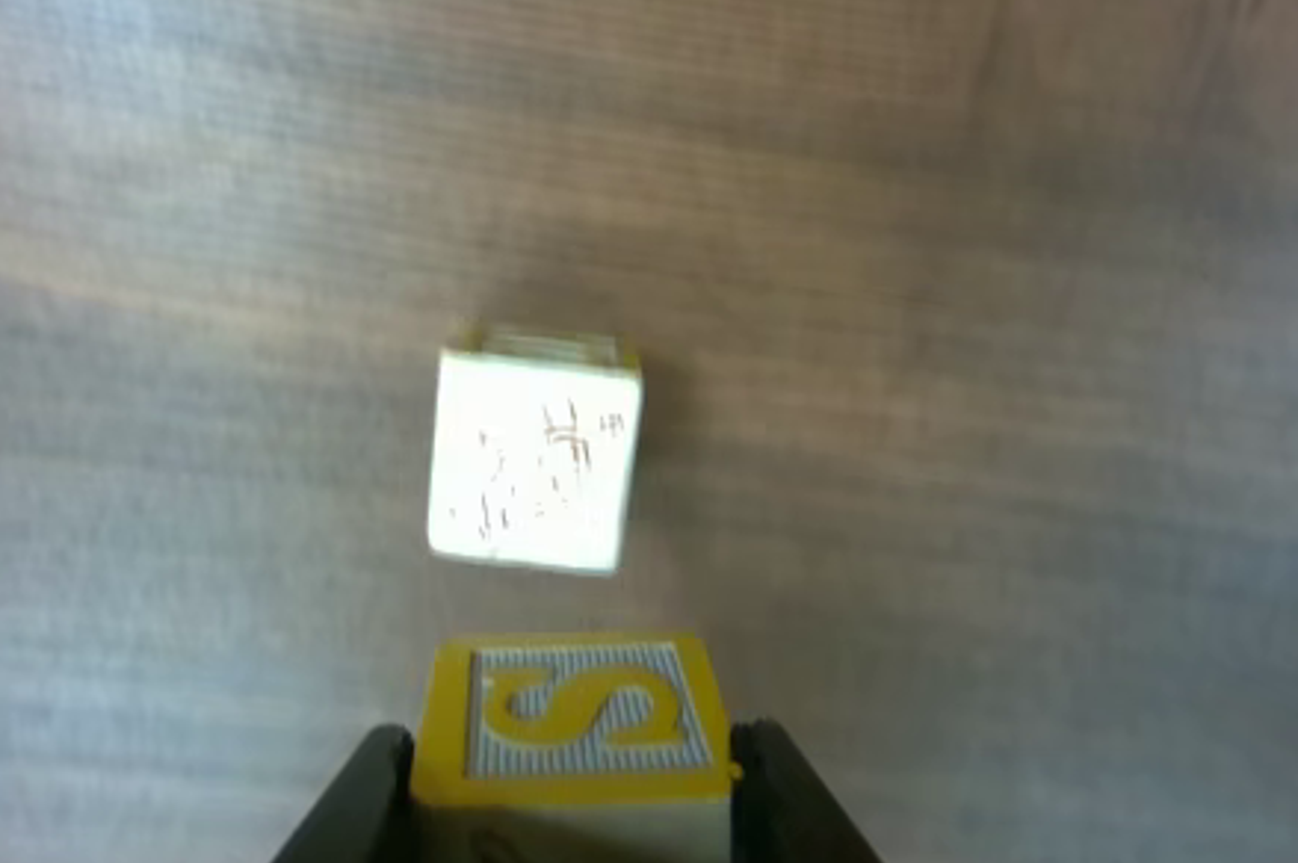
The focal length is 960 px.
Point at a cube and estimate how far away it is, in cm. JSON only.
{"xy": [539, 391], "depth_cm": 13.9}
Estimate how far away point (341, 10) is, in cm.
15.4
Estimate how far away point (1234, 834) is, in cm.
19.3
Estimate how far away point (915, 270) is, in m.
0.164
